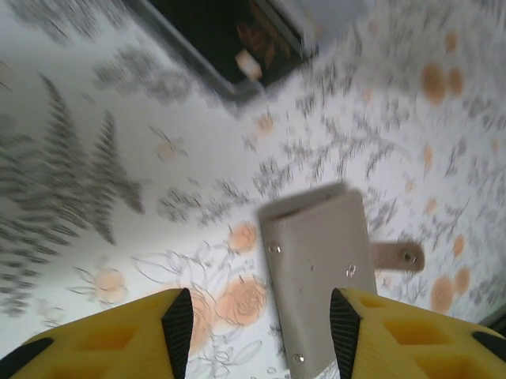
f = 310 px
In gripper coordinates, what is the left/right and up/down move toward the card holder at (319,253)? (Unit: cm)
right by 3.7 / down by 4.8
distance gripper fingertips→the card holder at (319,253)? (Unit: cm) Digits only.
10.6
